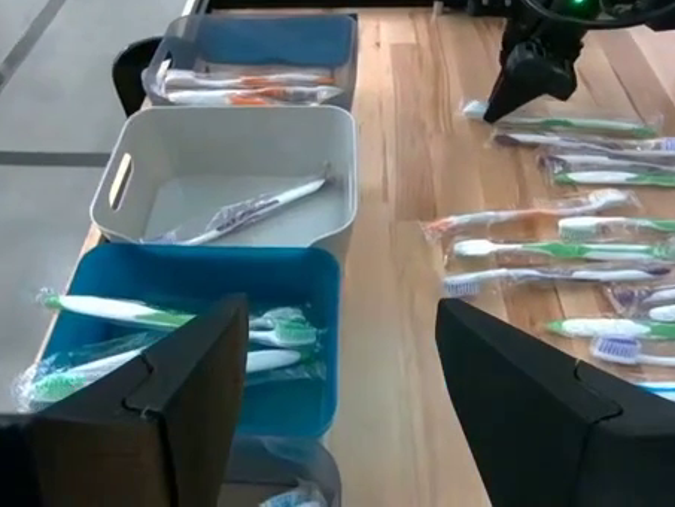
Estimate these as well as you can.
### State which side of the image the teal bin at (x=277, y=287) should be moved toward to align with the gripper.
right

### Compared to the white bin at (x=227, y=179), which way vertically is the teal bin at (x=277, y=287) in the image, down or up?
down

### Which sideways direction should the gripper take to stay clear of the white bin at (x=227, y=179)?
right

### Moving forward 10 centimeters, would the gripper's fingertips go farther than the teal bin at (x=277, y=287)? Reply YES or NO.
NO

